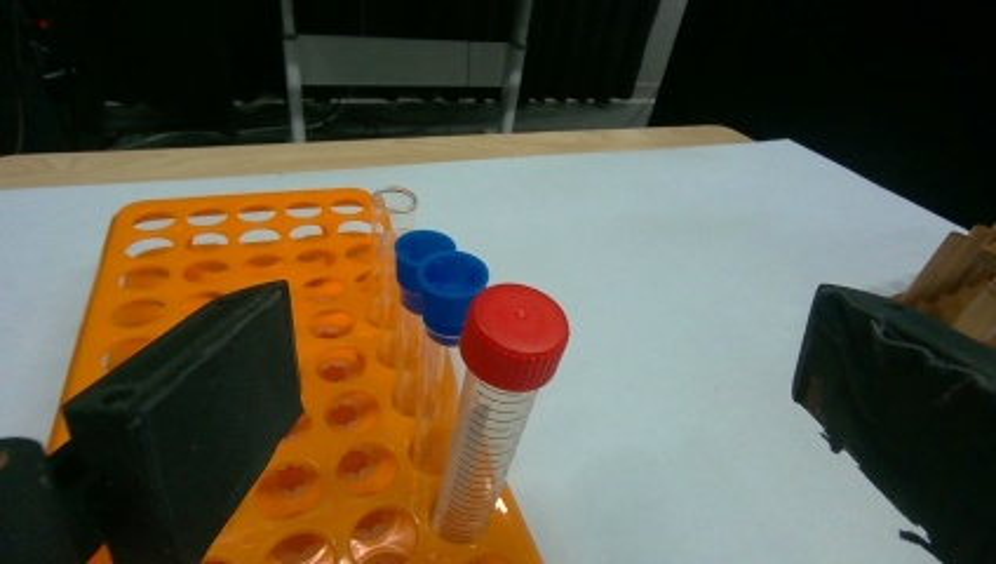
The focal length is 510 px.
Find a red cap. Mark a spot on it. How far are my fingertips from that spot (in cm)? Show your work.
Where the fingertips would meet: pixel (544, 312), depth ≈ 11.2 cm
Red cap: pixel (513, 339), depth ≈ 9.5 cm
Ahead = object depth - fingertip depth = 9.5 - 11.2 = -1.7 cm
Right of the fingertips ≈ -0.8 cm
Down from the fingertips ≈ 0.4 cm
Total distance = √(ahead² + right² + down²) = √((-1.7)² + (-0.8)² + 0.4²) = 1.9 cm
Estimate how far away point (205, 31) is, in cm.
135.6
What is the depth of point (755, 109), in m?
1.26
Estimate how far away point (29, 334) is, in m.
0.23
